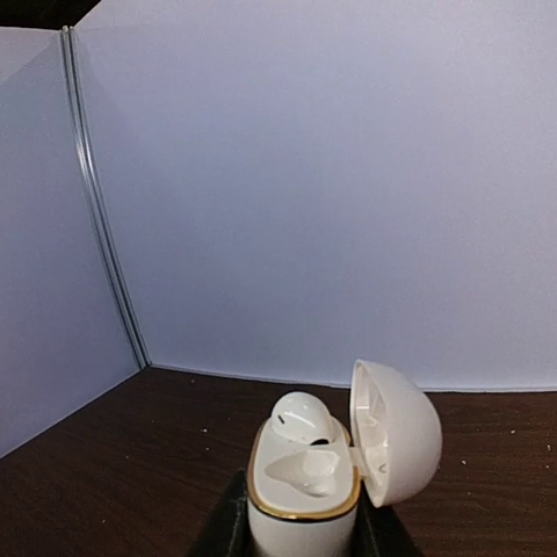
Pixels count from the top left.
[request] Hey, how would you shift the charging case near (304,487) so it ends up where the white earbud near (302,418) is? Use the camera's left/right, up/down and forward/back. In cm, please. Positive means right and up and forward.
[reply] (+0.0, +0.8, +1.8)
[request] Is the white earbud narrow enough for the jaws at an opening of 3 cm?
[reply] yes
